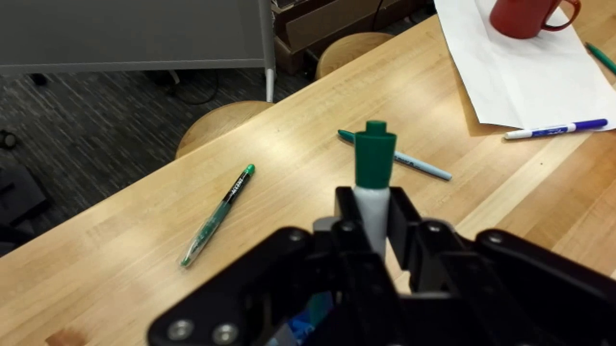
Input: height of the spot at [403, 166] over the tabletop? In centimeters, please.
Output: ~0.0 cm.
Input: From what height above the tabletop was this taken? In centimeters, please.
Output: ~36.5 cm.
